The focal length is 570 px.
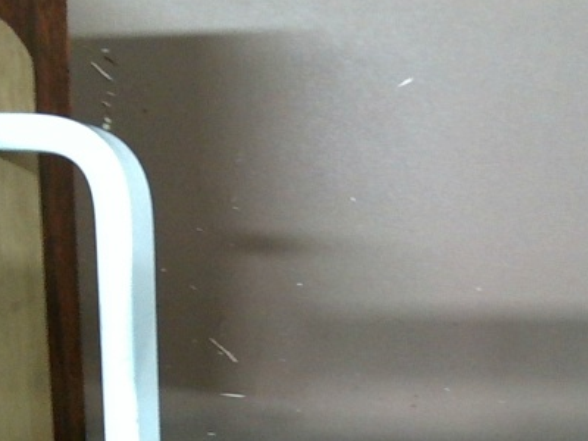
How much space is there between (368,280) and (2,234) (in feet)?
0.523

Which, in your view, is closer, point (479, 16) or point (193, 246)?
point (479, 16)

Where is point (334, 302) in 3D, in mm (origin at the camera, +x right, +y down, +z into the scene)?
(19, 38, 261)

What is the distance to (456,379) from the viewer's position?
0.826 feet

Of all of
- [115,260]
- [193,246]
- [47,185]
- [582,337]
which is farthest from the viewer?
[193,246]

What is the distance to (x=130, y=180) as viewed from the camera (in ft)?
0.387

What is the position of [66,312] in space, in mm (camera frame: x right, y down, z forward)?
(-62, 26, 162)

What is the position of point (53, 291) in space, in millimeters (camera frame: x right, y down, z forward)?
(-64, 19, 157)

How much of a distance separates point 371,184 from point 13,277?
157 mm

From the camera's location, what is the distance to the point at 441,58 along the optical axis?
248 millimetres

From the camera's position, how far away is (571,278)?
0.240m

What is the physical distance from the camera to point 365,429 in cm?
26.1

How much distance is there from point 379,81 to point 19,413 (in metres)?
0.188

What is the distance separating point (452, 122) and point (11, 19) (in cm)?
16.9

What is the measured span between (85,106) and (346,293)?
0.149m

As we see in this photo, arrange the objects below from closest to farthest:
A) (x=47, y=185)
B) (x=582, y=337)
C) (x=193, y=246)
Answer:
1. (x=47, y=185)
2. (x=582, y=337)
3. (x=193, y=246)

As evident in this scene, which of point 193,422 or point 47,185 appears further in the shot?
point 193,422

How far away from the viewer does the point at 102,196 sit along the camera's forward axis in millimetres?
117

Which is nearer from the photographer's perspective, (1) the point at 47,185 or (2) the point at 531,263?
(1) the point at 47,185

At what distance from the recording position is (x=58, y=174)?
160mm

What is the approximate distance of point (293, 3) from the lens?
26.0cm

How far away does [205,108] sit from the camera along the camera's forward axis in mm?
270

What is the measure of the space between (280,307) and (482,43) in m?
0.147
